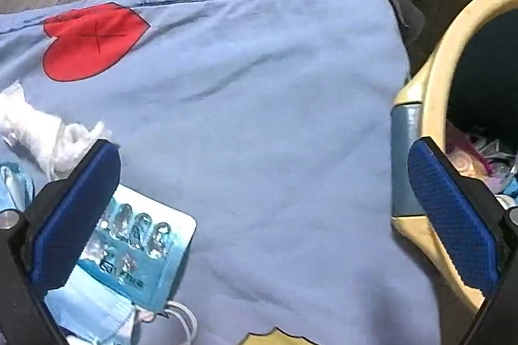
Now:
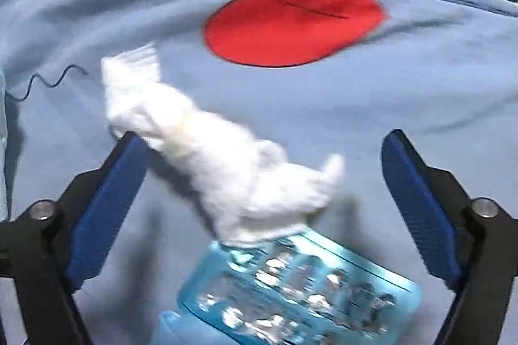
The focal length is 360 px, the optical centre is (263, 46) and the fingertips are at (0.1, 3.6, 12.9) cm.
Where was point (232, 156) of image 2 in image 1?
[43, 133]
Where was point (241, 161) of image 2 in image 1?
[49, 136]
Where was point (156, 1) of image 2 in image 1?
[18, 53]
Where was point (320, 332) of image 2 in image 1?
[123, 253]
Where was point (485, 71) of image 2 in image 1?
[230, 45]
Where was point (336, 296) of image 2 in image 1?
[128, 224]
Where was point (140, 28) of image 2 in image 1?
[10, 72]
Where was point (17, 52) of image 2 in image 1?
out of view
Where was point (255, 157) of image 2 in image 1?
[66, 135]
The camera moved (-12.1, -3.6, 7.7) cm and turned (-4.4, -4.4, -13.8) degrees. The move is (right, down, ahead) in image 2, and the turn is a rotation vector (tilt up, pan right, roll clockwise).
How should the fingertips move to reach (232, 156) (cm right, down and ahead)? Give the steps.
Same point in image 1: (43, 133)
Lens distortion: too large to triangulate
Estimated depth ~ 13.0 cm
Right of the camera ~ -1.2 cm
Down from the camera ~ 4.1 cm
From the fingertips = (right, down, depth) - fingertips = (-1.2, 4.1, 13.0) - (0.1, 3.6, 12.9) = (-1.3, 0.5, 0.1) cm
If I closed now, would that point be between the fingertips? yes
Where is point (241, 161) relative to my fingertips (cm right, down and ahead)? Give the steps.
Same point in image 1: (49, 136)
Lens distortion: too large to triangulate
Estimated depth ~ 13.0 cm
Right of the camera = (x - centre x) * depth / focal length = (241 - 263) * 13.0 / 360 = -0.8 cm
Down from the camera = (y - centre y) * depth / focal length = (161 - 46) * 13.0 / 360 = 4.2 cm
From the fingertips = (right, down, depth) - fingertips = (-0.8, 4.2, 13.0) - (0.1, 3.6, 12.9) = (-0.9, 0.6, 0.1) cm
If I closed now, would that point be between the fingertips? yes
